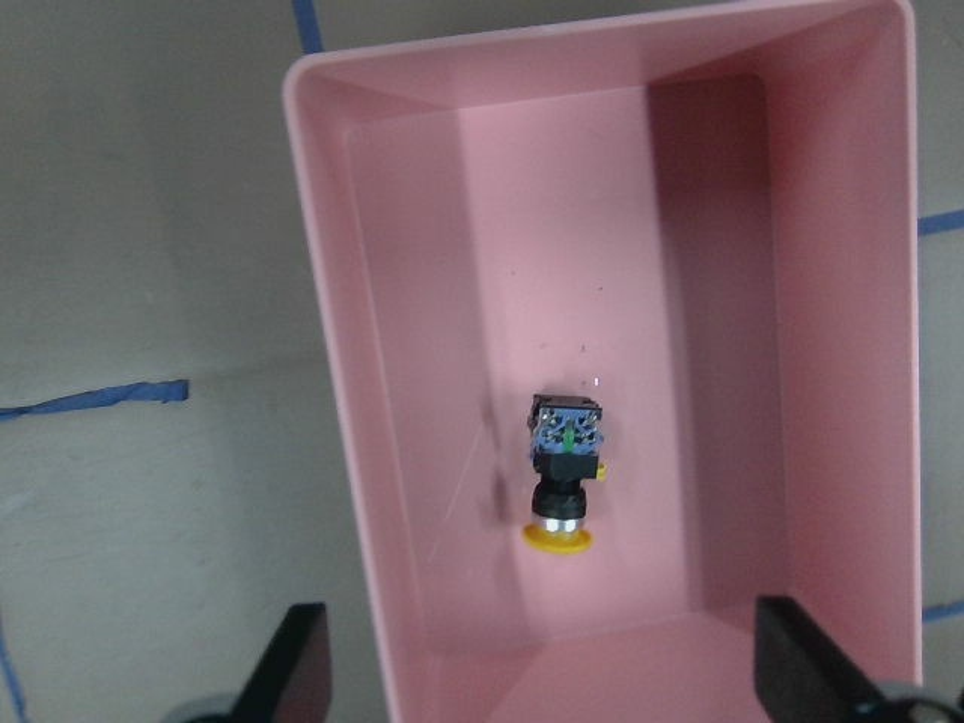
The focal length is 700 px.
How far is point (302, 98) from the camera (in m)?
0.262
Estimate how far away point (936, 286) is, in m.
0.388
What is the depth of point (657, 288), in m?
0.375
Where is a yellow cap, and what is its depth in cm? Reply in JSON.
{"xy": [561, 543], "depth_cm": 36.2}
